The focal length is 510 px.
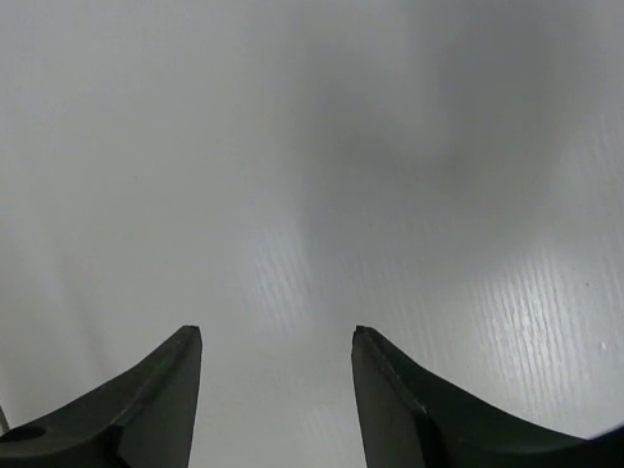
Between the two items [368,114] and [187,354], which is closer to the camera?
[187,354]

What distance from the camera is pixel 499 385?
249 millimetres

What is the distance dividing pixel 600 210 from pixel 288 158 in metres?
0.143

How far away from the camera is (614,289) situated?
22.5 centimetres

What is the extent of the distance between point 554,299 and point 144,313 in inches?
9.00

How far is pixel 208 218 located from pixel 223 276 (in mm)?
34

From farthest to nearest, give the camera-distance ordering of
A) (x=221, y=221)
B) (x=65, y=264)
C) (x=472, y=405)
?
(x=65, y=264) > (x=221, y=221) > (x=472, y=405)

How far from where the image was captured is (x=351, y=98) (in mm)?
244

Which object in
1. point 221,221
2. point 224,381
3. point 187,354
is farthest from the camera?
point 224,381

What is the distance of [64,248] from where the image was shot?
31.8 centimetres

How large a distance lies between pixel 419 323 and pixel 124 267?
0.586 feet

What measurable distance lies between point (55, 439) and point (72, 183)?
27.0 centimetres

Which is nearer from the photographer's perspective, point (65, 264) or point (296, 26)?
point (296, 26)

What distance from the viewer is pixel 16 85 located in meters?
0.304

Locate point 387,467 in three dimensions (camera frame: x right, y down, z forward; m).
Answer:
(0.016, 0.048, 0.102)

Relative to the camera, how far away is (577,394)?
238 millimetres

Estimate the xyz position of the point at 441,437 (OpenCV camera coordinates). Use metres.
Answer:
(0.019, 0.030, 0.072)

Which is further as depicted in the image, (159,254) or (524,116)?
(159,254)

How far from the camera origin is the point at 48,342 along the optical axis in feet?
1.115

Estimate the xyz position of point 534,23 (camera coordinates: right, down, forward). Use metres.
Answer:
(0.091, -0.086, 0.216)

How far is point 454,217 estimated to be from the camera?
0.240m

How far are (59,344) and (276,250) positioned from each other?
0.597 feet

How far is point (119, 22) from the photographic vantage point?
0.899 feet
